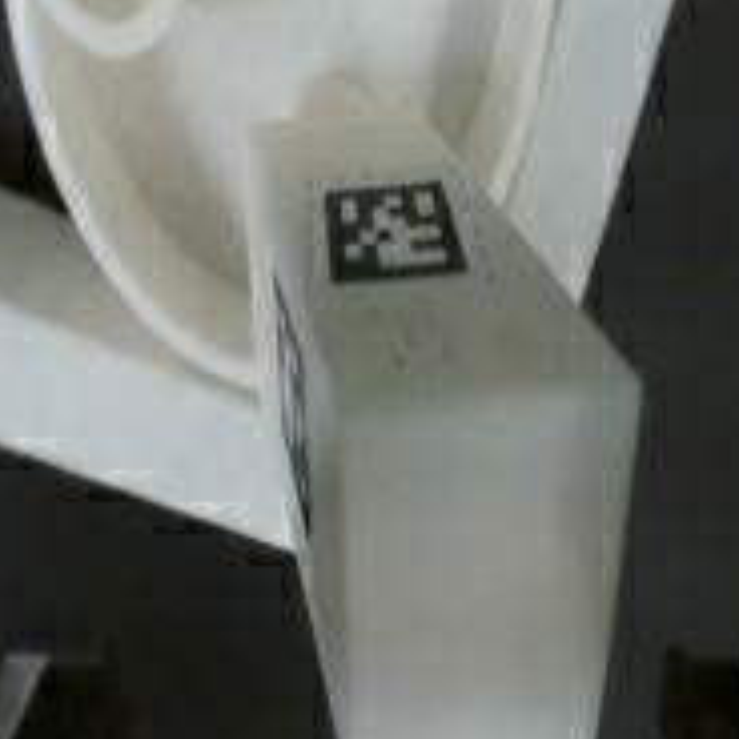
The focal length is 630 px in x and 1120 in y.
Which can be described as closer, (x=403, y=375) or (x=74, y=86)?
(x=403, y=375)

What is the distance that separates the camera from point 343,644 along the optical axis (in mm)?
82

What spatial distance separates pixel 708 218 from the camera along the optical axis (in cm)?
17.0

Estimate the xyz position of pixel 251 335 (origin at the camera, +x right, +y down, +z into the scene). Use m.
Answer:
(-0.027, -0.004, 0.144)

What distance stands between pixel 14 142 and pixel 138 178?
3.2 centimetres

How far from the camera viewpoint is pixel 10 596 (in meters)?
0.185

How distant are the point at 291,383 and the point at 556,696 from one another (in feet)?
0.154

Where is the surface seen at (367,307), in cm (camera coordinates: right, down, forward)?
(0.0, -0.5, 8.4)

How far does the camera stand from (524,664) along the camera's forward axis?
0.278 feet

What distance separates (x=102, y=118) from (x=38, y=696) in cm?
8.6

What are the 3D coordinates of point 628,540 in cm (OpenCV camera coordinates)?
(8.1, 3.0, 20.1)

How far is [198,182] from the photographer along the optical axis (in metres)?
0.145

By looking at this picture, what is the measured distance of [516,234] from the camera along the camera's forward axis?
0.095 m

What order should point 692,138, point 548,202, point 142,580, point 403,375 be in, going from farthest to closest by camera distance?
point 142,580 → point 692,138 → point 548,202 → point 403,375

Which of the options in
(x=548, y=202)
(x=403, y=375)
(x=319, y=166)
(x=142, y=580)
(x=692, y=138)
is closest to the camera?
(x=403, y=375)

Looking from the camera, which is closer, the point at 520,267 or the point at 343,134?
the point at 520,267

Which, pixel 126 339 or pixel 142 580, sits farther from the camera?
pixel 142 580

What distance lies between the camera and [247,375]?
0.455 ft

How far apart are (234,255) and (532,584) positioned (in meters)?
0.093

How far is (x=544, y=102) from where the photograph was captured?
12.8 centimetres

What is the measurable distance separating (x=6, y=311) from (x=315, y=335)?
3.32 inches

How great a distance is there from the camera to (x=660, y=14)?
4.88 inches

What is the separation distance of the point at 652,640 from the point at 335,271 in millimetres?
168
